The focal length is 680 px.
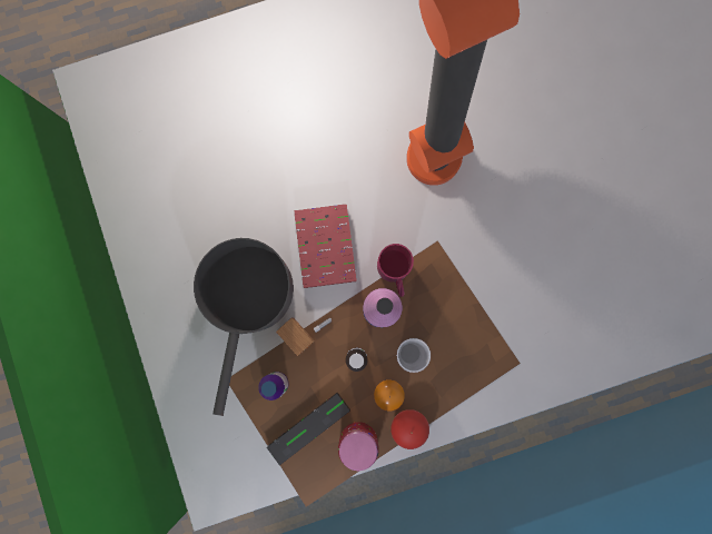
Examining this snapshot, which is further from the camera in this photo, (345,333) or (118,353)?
(118,353)

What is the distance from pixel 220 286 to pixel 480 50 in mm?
810

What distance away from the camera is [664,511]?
137.1cm

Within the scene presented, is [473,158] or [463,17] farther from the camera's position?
[473,158]

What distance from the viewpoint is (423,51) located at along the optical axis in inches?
61.92

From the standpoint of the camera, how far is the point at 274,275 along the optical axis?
1.525 metres

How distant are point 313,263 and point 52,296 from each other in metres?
0.549

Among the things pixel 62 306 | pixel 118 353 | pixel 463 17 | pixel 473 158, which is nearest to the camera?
pixel 463 17

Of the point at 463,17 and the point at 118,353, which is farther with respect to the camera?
the point at 118,353

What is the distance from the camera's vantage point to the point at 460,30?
88.1 cm

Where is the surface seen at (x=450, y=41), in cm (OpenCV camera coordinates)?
(12.2, -29.3, 88.7)

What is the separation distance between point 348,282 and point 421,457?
93.1 cm

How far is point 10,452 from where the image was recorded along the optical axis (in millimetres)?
2223

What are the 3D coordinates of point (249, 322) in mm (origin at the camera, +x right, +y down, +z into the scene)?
(-236, 123, 1517)

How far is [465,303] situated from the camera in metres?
1.520

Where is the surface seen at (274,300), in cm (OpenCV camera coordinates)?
(-18.2, 7.6, 152.0)

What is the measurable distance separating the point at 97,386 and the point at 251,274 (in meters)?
0.416

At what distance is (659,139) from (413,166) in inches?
22.35

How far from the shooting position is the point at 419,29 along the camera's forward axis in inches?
62.11

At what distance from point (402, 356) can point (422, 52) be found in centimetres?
69.7

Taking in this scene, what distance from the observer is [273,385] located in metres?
1.374

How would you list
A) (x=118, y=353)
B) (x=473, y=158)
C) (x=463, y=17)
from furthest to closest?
(x=118, y=353), (x=473, y=158), (x=463, y=17)

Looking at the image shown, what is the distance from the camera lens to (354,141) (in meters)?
1.555
